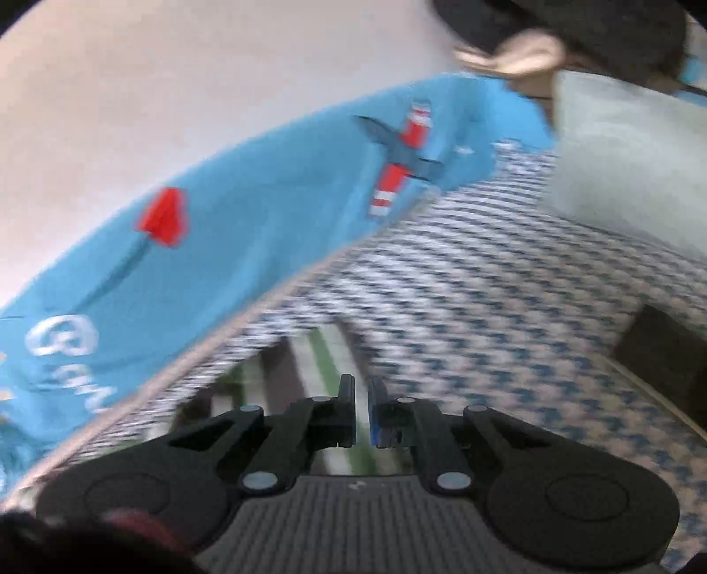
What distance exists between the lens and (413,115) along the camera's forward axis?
38.6 cm

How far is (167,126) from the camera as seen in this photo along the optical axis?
30.4 centimetres

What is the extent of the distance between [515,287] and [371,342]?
0.426 ft

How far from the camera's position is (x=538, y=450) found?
0.197 feet

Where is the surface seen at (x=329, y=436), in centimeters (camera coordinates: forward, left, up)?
(8.8, 0.8, -3.7)

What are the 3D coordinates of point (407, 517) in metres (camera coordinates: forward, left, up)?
(0.047, -0.008, -0.036)

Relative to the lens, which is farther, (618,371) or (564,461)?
(618,371)

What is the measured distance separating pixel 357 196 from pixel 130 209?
0.834ft

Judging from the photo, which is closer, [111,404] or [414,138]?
[111,404]

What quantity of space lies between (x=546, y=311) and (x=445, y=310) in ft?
0.274

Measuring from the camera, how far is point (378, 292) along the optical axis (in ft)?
0.991

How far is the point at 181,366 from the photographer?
287 millimetres

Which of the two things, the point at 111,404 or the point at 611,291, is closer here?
the point at 611,291

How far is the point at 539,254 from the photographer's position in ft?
0.903

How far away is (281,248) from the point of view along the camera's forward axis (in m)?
0.337

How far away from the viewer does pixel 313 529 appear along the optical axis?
44 mm

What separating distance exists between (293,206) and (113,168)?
9.14 inches
